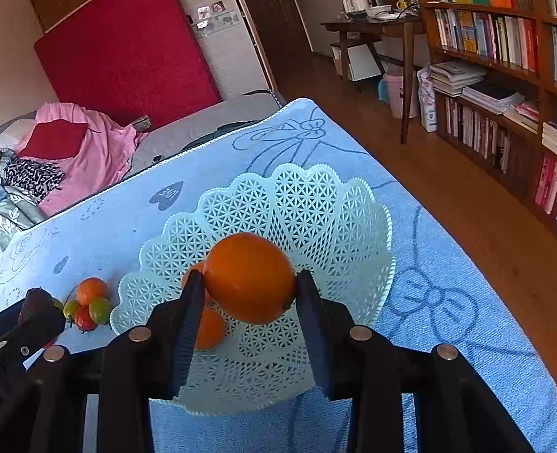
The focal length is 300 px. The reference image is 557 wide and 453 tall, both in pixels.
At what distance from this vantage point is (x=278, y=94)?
2128mm

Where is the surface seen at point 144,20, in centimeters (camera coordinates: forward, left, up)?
(220.0, 129.7, 205.7)

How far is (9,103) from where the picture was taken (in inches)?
67.37

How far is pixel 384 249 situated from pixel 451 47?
5.354 ft

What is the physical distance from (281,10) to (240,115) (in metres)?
4.079

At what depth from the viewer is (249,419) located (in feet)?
0.536

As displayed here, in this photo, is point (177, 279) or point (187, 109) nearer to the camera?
point (177, 279)

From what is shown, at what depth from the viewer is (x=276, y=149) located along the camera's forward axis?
42.1cm

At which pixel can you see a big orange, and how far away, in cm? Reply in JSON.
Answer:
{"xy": [250, 277], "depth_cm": 11.7}

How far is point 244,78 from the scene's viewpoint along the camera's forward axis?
10.010 feet

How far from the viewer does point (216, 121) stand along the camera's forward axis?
1810 millimetres

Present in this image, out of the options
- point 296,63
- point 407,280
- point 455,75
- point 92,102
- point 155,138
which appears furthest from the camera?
point 296,63

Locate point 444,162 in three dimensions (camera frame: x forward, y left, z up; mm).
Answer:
(1426, -929, 331)

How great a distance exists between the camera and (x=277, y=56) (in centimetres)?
474.7

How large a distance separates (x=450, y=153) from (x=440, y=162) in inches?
4.90

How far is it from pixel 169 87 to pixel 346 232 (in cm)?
304.6

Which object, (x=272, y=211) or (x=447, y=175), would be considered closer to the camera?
(x=272, y=211)

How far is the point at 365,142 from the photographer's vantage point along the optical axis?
1.821m

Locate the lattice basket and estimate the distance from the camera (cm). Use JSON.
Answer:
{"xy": [328, 198], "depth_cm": 24.2}
